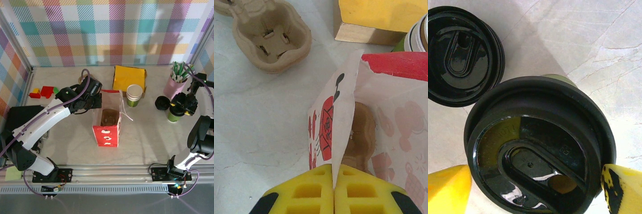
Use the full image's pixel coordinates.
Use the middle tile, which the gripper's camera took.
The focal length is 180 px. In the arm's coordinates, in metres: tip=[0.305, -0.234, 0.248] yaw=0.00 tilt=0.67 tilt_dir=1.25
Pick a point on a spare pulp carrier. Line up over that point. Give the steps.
Spare pulp carrier: at (272, 38)
Going straight down, the gripper lands at: (302, 149)
Offset right in the image ≈ -0.058 m
Offset up in the image ≈ 0.193 m
Image right, in the arm's axes = (cos(yaw), sin(yaw)) = (cos(0.00), sin(0.00)) = (1.000, 0.000)
Image up, in the arm's axes = (-sin(yaw), cos(yaw)) = (0.000, 1.000)
Move = offset right · image right + offset up · image up = -0.058 · (1.000, 0.000) + 0.193 · (0.000, 1.000) = (-0.058, 0.193) m
New position = tip + move = (0.305, -0.234) + (-0.058, 0.193) = (0.247, -0.041) m
Distance to move = √((-0.058)² + 0.193²) = 0.202 m
Lined up already (within 0.02 m)? 0.202 ≥ 0.02, so no
